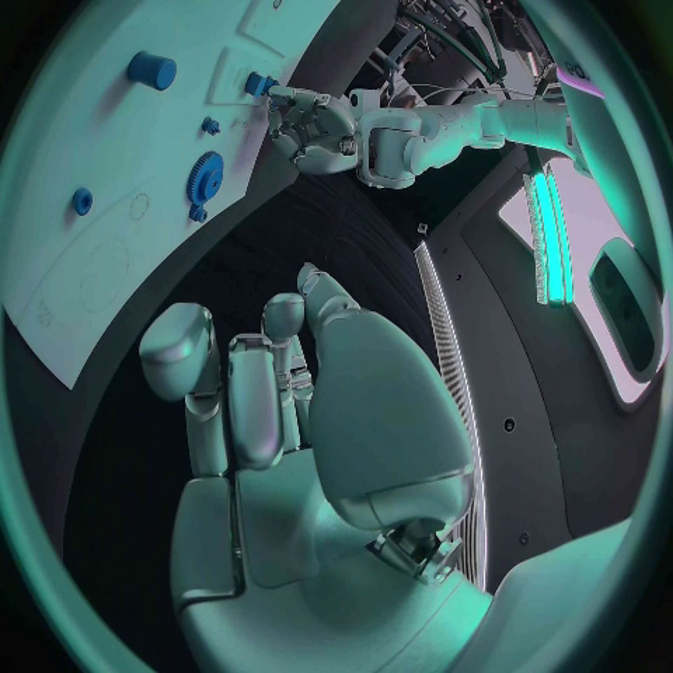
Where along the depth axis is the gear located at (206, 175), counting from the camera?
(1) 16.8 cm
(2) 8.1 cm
1
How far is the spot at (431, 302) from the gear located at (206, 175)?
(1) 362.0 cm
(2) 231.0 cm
2
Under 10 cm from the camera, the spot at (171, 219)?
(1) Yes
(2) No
2
